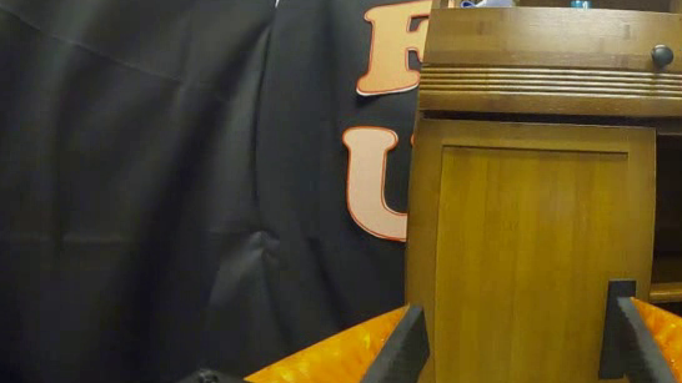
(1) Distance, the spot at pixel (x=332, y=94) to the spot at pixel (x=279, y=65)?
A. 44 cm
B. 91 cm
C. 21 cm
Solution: C
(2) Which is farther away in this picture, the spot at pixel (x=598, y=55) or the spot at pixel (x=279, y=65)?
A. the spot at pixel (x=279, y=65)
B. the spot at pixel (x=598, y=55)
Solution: A
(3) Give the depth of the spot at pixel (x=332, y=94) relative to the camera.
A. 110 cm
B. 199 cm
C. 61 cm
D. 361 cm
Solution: A
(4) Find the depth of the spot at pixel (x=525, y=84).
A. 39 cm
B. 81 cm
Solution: A
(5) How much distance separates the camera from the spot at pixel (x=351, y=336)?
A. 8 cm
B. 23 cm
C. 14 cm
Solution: C
